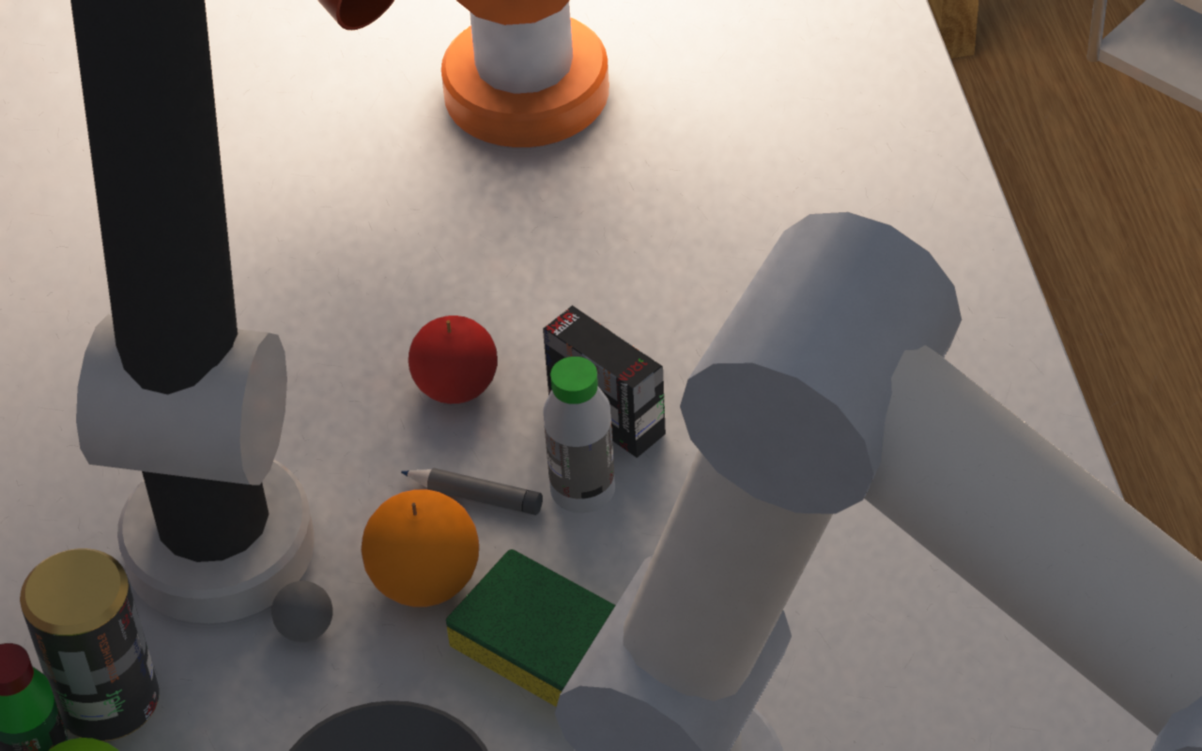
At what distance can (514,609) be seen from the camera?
5.619ft

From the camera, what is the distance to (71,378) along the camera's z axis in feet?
6.239

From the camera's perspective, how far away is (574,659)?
5.527ft

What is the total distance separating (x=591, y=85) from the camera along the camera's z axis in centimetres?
203.2

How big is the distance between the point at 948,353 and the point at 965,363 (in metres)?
0.015

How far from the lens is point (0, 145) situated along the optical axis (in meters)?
2.068

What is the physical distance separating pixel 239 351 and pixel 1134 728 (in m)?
0.604

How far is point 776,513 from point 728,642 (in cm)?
13.6

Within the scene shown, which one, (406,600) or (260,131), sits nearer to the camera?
(406,600)

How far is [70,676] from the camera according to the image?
5.368ft

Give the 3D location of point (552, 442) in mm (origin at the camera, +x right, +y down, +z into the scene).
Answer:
(-32, 44, 1756)

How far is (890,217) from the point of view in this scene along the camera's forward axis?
1.974m

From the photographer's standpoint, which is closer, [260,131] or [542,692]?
[542,692]

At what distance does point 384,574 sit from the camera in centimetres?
171.2

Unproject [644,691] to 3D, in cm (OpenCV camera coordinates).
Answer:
(2.4, 17.6, 148.3)

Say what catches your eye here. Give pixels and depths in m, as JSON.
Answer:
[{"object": "can", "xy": [90, 643], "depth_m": 1.613}, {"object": "sponge", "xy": [528, 624], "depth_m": 1.704}]

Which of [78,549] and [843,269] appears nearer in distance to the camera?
[843,269]

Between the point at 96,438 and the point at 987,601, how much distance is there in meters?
0.581
